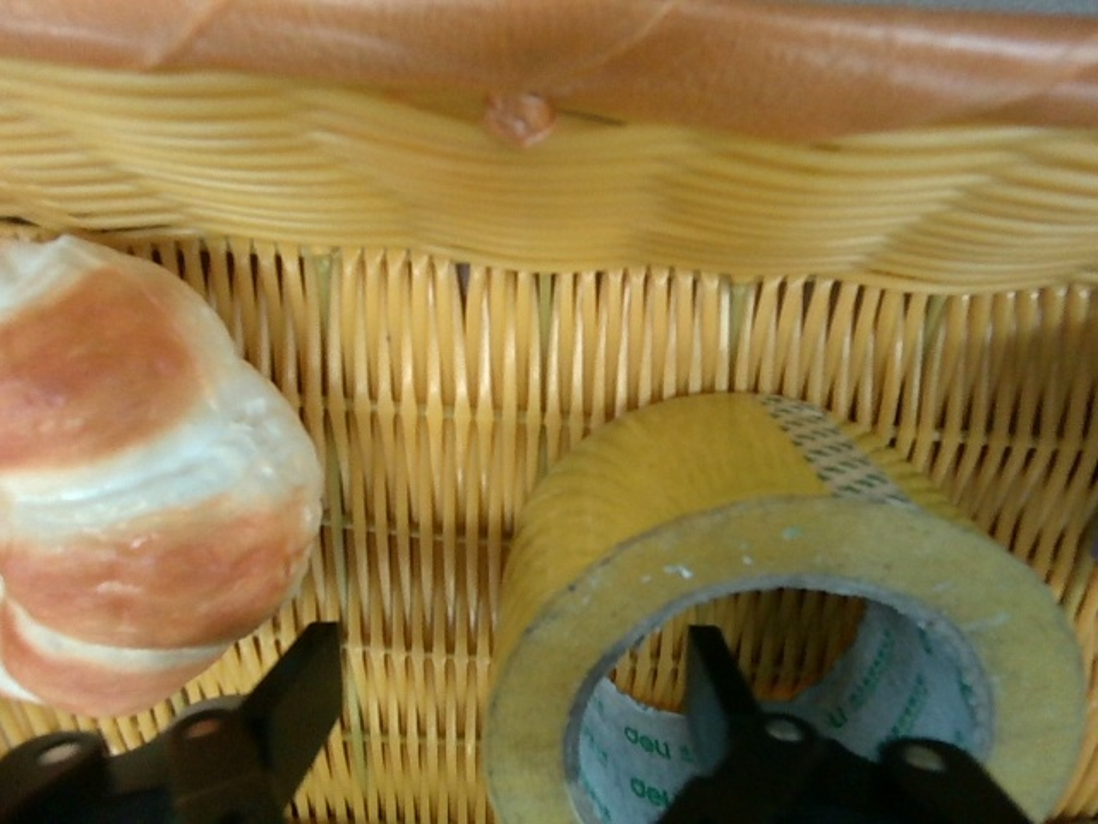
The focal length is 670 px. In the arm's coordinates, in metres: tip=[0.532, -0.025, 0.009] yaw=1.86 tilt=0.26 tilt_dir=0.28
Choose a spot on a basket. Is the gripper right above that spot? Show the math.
Basket: pixel (458, 299)
Going straight down, the gripper lands at: (512, 670)
Error right in the image ≈ -0.009 m
Error up in the image ≈ 0.090 m
Image right, in the arm's axes = (cos(yaw), sin(yaw)) = (cos(1.86), sin(1.86)) = (-0.285, 0.958)
Image up, in the arm's axes = (-sin(yaw), cos(yaw)) = (-0.958, -0.285)
Move = error right × image right + error up × image up = -0.009 × (-0.285, 0.958) + 0.090 × (-0.958, -0.285) = (-0.084, -0.034) m
Target = tip + move = (0.532, -0.025) + (-0.084, -0.034) = (0.448, -0.059) m
Length of the move = √((-0.084)² + (-0.034)²) = 0.091 m
Lined up (within 0.02 m)? 0.091 ≥ 0.02, so no
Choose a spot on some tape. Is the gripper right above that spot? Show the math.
Tape: pixel (711, 496)
Going straight down, the gripper lands at: (512, 670)
Error right in the image ≈ 0.037 m
Error up in the image ≈ 0.064 m
Image right, in the arm's axes = (cos(yaw), sin(yaw)) = (cos(1.86), sin(1.86)) = (-0.285, 0.958)
Image up, in the arm's axes = (-sin(yaw), cos(yaw)) = (-0.958, -0.285)
Move = error right × image right + error up × image up = 0.037 × (-0.285, 0.958) + 0.064 × (-0.958, -0.285) = (-0.072, 0.017) m
Target = tip + move = (0.532, -0.025) + (-0.072, 0.017) = (0.460, -0.008) m
Length of the move = √((-0.072)² + 0.017²) = 0.074 m
Lined up (within 0.02 m)? 0.074 ≥ 0.02, so no
